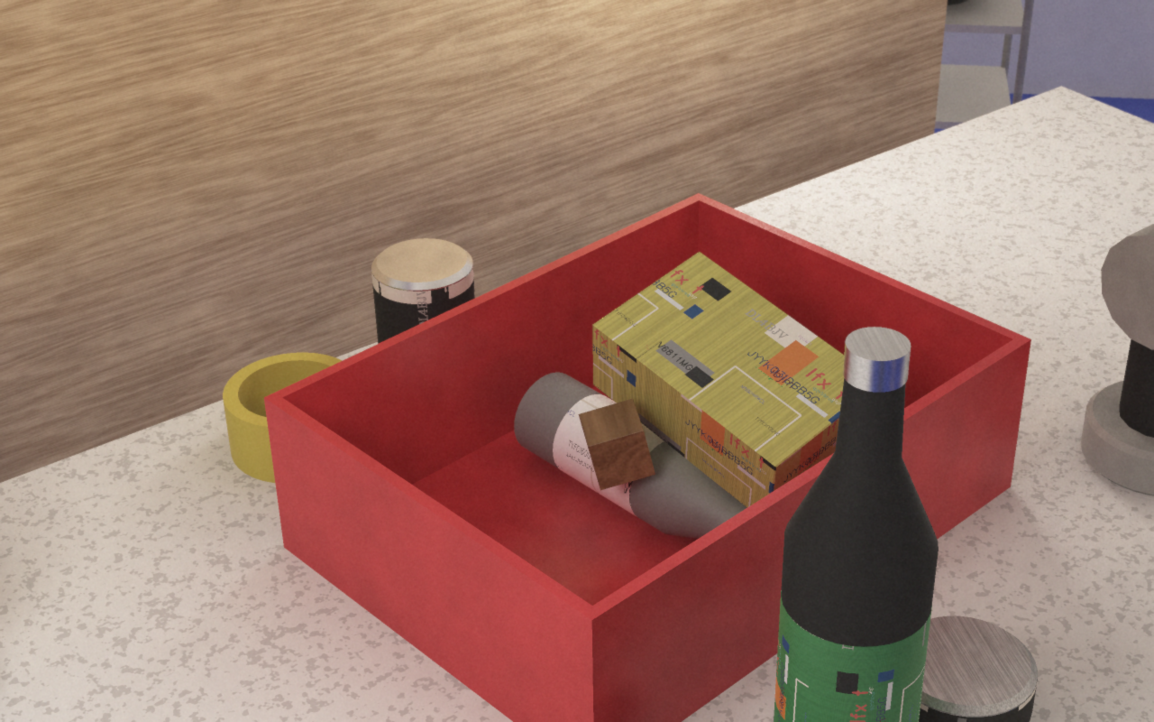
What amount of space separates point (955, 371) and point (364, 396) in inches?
15.83

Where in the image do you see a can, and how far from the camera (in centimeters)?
(976, 673), 101.7 centimeters

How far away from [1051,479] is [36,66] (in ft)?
2.621

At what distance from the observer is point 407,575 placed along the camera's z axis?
3.504 ft

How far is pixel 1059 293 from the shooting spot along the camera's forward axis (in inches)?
57.04

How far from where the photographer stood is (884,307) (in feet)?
4.062

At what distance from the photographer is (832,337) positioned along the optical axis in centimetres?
128.8

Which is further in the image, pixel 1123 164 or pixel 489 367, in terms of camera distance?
pixel 1123 164

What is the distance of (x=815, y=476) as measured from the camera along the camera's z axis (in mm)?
1037

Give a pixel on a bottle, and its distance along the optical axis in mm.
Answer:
[858, 560], 846 mm

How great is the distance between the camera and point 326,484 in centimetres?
110.1

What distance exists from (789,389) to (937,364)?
157 millimetres

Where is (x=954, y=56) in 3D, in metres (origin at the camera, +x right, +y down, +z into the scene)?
(0.865, -0.697, 4.055)

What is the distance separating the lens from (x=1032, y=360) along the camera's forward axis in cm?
136.4

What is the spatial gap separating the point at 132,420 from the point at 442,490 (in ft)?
1.313

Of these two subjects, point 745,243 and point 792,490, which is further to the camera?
point 745,243

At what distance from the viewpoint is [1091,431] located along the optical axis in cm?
123.2

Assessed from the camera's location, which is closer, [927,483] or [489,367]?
[927,483]

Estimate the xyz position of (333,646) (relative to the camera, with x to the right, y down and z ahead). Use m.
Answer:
(-0.151, 0.177, 1.098)
